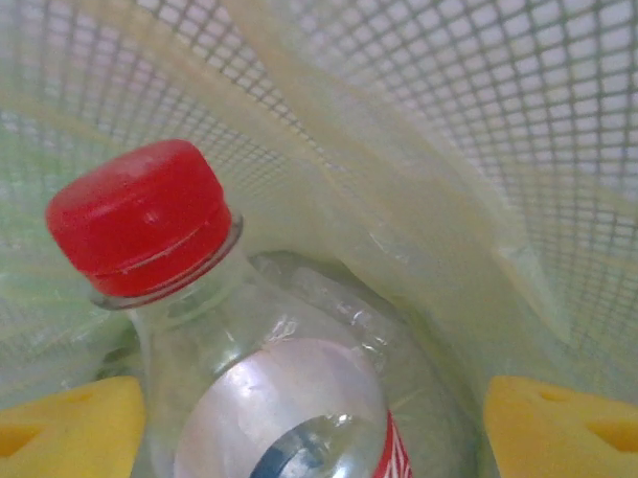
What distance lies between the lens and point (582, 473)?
0.062 meters

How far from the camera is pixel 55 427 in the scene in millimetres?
66

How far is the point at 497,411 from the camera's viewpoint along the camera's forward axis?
89 mm

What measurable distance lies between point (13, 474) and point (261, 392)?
5.8cm

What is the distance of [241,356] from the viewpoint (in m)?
0.106

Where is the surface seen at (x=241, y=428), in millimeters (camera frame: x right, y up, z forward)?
(-20, -48, 103)

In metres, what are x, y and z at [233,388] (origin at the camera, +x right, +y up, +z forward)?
(-0.022, -0.039, 0.105)

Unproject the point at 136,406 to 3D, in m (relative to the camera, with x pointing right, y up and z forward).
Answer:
(-0.041, -0.037, 0.089)

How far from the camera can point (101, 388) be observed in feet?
0.266

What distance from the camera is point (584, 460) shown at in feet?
0.203

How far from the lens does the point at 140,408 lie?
92 mm

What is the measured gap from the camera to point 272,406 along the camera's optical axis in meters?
0.105

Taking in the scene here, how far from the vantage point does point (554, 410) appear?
2.86 inches

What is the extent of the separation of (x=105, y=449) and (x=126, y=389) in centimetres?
1.2
